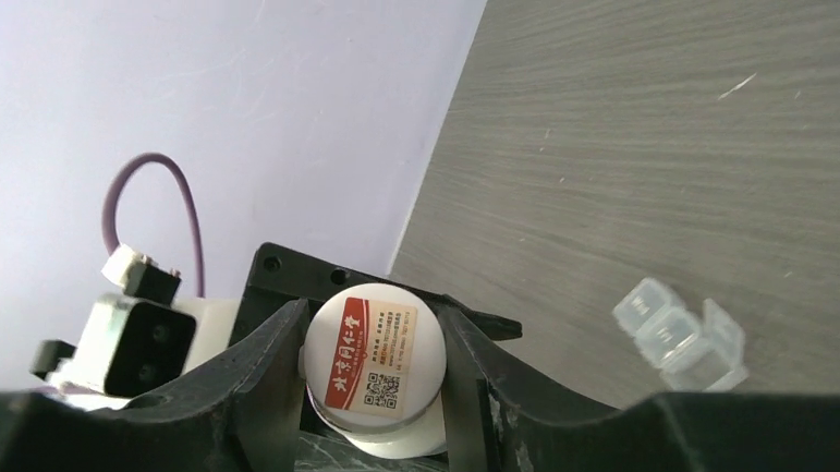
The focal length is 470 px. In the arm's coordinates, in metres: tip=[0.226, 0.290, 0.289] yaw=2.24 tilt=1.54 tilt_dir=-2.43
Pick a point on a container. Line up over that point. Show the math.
Container: pixel (681, 337)
Going straight down, the gripper lands at: (805, 440)
Gap right in the picture ≈ -0.028 m
Gap up in the picture ≈ 0.069 m
Picture right, in the arm's axes = (cos(yaw), sin(yaw)) = (cos(2.24), sin(2.24)) = (-0.620, 0.784)
Picture up, in the arm's axes = (-sin(yaw), cos(yaw)) = (-0.784, -0.620)
Move = gap right × picture right + gap up × picture up = -0.028 × (-0.620, 0.784) + 0.069 × (-0.784, -0.620) = (-0.037, -0.065) m
Target = tip + move = (0.226, 0.290) + (-0.037, -0.065) = (0.189, 0.225) m
Length of the move = √((-0.037)² + (-0.065)²) = 0.075 m
Lined up before the move (within 0.02 m)? 0.075 ≥ 0.02, so no
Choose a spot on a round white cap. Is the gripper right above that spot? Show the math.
Round white cap: pixel (374, 361)
Going straight down, the gripper lands at: (805, 440)
Gap right in the picture ≈ 0.012 m, ignoring height (the point only appears left of the landing spot because of the viewpoint)
Gap up in the picture ≈ -0.021 m, ignoring height (the point only appears above the landing spot because of the viewpoint)
Picture right, in the arm's axes = (cos(yaw), sin(yaw)) = (cos(2.24), sin(2.24)) = (-0.620, 0.784)
Picture up, in the arm's axes = (-sin(yaw), cos(yaw)) = (-0.784, -0.620)
Move = gap right × picture right + gap up × picture up = 0.012 × (-0.620, 0.784) + (-0.021) × (-0.784, -0.620) = (0.009, 0.022) m
Target = tip + move = (0.226, 0.290) + (0.009, 0.022) = (0.235, 0.312) m
Length of the move = √(0.009² + 0.022²) = 0.024 m
Lined up (within 0.02 m)? 0.024 ≥ 0.02, so no
